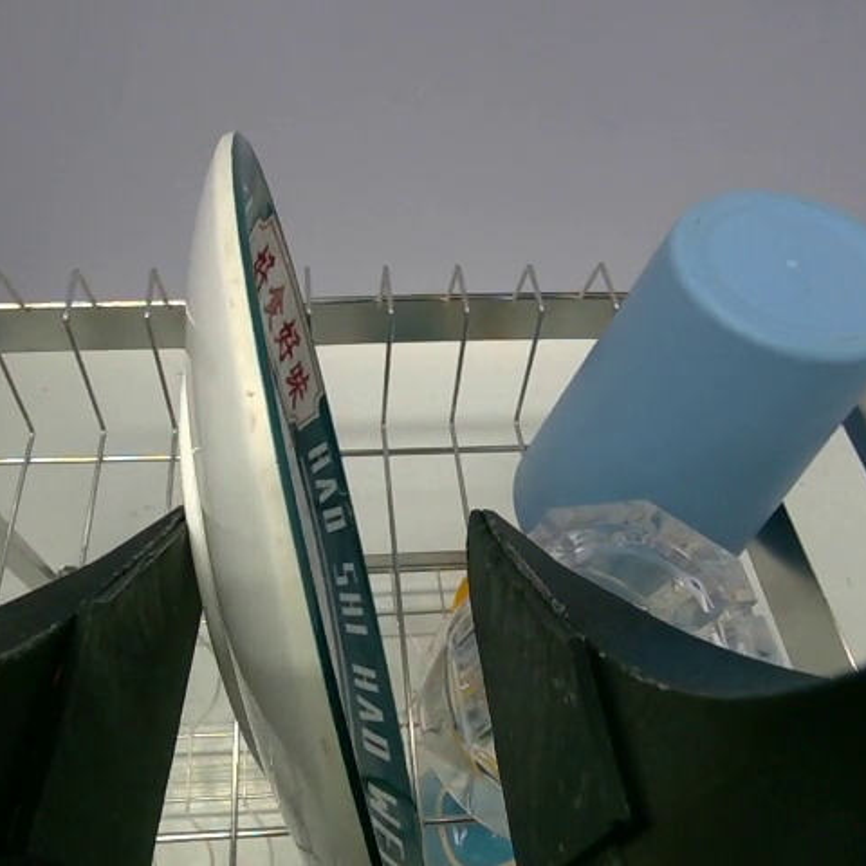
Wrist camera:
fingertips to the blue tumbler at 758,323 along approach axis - 4.4 cm
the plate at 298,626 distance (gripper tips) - 4.9 cm
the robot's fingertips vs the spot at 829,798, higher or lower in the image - higher
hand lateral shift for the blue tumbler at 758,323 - 9.7 cm to the right
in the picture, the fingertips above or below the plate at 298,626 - above
